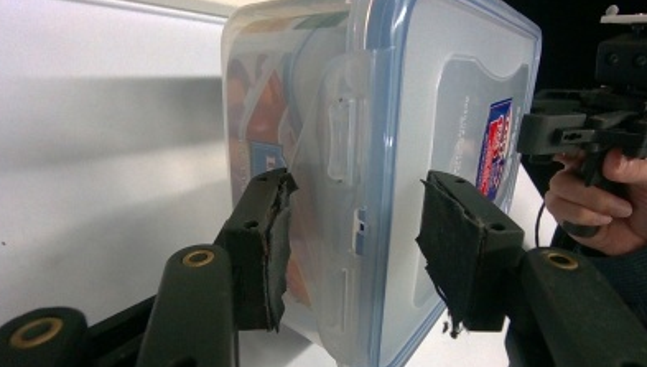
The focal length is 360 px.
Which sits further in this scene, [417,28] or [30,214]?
[30,214]

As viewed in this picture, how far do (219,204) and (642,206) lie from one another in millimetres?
291

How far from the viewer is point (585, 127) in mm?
216

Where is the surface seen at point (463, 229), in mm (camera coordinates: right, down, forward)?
(32, 10, 81)

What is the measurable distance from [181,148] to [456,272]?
0.133m

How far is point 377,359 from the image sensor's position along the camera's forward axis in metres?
0.110

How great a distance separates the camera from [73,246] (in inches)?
4.76

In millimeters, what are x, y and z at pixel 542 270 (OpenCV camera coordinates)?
(40, 16, 64)

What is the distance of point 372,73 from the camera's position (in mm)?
86

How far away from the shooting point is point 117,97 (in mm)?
157

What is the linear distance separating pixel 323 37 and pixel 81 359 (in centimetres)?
8.7

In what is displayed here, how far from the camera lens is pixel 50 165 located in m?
0.128

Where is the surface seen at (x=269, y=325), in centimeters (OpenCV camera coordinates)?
(-1.2, 3.2, 8.0)

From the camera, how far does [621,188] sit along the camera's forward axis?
0.256 metres

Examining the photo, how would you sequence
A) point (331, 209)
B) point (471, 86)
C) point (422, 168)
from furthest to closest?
point (471, 86) > point (422, 168) > point (331, 209)

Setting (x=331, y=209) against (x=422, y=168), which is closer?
(x=331, y=209)

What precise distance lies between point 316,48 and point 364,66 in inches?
0.73

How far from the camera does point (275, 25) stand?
4.46 inches

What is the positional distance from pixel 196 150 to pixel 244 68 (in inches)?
2.40

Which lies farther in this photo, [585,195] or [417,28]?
[585,195]

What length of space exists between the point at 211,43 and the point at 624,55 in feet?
0.912

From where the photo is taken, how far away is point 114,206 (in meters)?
0.136

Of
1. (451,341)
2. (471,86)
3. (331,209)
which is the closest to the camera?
(331,209)
